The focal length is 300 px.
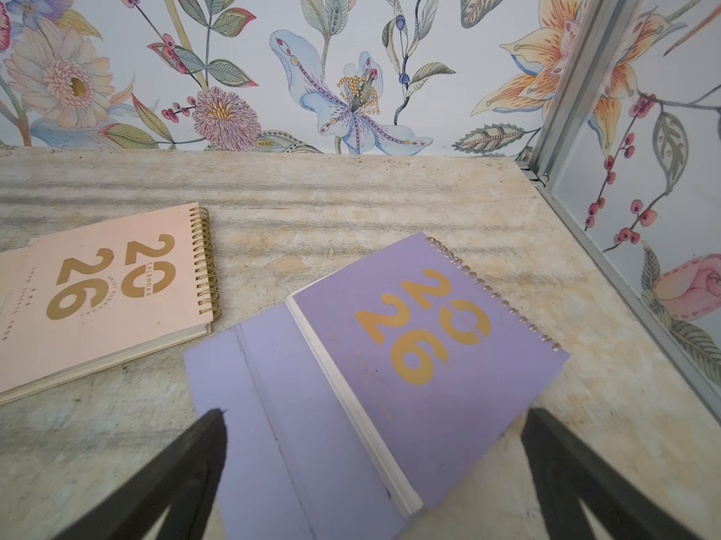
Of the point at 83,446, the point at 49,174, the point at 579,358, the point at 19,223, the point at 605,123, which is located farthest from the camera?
the point at 49,174

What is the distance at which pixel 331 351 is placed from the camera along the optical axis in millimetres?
204

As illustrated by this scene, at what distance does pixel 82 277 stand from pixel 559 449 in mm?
320

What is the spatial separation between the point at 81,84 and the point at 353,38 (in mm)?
355

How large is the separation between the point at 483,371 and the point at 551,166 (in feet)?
1.253

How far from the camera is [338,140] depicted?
0.442 meters

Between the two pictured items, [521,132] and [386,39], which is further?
[521,132]

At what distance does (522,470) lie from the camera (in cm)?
17.0

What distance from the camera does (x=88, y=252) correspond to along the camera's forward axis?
26.6 centimetres

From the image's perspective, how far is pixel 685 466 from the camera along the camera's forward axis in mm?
168

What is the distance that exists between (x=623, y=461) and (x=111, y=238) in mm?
408

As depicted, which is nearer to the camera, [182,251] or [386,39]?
[182,251]

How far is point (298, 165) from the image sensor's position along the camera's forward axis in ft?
1.337

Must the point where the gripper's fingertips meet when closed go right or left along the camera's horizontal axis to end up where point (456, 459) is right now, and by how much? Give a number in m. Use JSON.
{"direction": "right", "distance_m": 0.046}

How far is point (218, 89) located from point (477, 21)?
0.338 metres

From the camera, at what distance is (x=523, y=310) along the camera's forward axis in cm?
24.6

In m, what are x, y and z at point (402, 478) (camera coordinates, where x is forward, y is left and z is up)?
(0.161, -0.022, -0.101)

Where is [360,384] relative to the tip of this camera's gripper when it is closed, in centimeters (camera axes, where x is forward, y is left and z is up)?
(9.3, 0.5, -1.8)

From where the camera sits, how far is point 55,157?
16.09 inches

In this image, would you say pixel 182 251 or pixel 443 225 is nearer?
pixel 182 251

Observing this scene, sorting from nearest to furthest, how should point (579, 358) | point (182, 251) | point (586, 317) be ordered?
point (579, 358) < point (586, 317) < point (182, 251)

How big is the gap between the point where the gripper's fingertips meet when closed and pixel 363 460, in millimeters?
90

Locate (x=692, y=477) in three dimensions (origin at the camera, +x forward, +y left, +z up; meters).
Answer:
(0.164, -0.185, -0.108)

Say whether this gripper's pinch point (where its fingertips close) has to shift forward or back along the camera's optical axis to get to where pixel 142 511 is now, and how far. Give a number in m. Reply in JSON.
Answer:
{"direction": "back", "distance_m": 0.032}

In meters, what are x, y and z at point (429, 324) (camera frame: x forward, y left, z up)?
(0.217, -0.050, -0.036)

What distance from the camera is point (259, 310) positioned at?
0.245 meters

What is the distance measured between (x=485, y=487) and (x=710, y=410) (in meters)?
0.163
